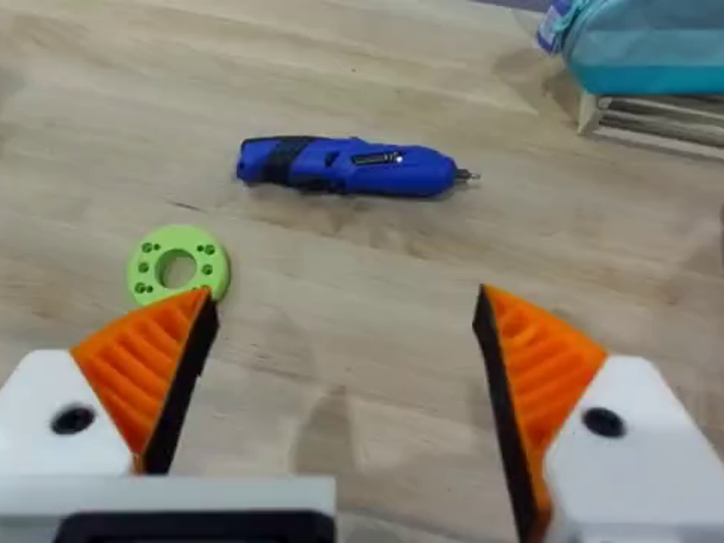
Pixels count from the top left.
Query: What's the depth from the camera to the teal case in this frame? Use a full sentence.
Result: Seen from the camera, the teal case lies at a depth of 18.9 inches.
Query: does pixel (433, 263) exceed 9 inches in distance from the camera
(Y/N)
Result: Y
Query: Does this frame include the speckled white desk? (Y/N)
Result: N
